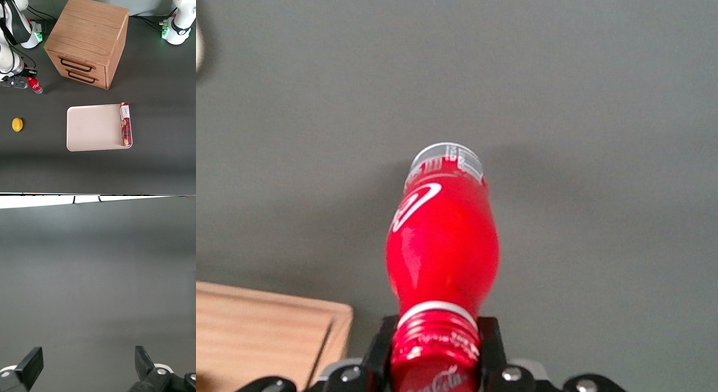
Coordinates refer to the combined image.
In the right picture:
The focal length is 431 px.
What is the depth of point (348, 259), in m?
0.40
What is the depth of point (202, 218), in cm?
37.6
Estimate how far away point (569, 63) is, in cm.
36.2
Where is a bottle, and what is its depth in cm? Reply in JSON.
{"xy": [442, 237], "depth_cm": 17.1}
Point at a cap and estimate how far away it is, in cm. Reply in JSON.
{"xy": [432, 369], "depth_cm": 12.2}
